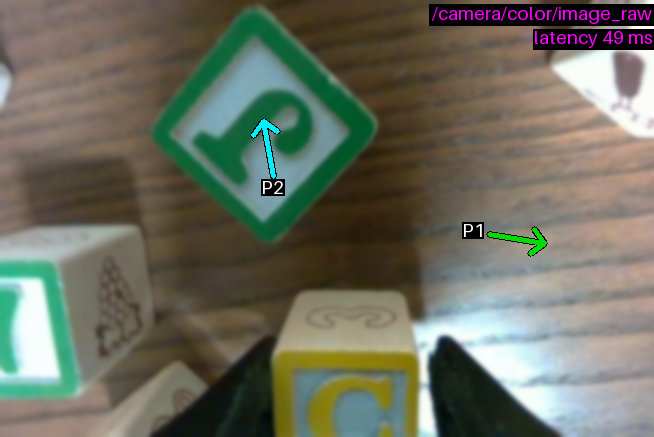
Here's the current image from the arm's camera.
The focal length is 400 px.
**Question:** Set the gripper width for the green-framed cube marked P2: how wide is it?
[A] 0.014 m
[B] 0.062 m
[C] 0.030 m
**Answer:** C

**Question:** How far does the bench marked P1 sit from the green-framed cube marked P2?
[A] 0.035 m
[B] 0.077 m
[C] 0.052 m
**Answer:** B

